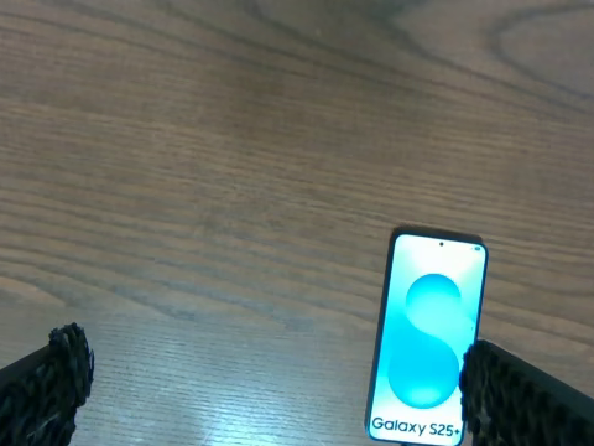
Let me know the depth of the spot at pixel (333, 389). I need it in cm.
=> Roughly 30.7 centimetres from the viewpoint.
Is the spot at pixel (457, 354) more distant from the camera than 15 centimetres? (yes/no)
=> yes
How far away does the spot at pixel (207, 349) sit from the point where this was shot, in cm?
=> Its depth is about 29.4 centimetres.
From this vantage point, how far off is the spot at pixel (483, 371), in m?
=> It's about 0.093 metres away.
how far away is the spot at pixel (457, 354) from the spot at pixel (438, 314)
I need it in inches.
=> It comes to 1.4 inches.
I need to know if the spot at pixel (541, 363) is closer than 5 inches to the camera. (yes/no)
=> no
